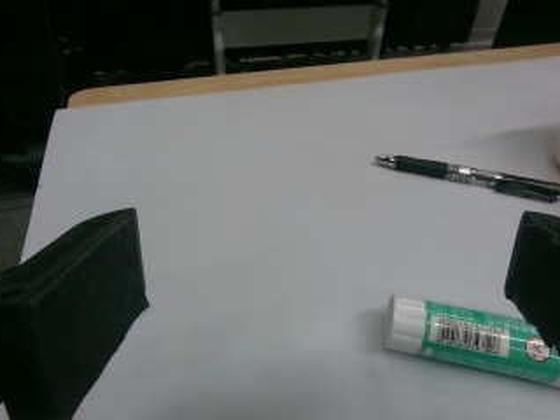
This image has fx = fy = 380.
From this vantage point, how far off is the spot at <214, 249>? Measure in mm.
I'd estimate 229 mm.

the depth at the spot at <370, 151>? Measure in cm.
Roughly 31.7 cm from the viewpoint.

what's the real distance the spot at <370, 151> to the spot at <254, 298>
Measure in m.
I get 0.174 m.

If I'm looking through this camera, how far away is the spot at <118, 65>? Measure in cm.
The camera is 176.4 cm from the spot at <118, 65>.

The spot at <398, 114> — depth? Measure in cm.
Roughly 37.1 cm.

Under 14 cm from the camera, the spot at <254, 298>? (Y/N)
N

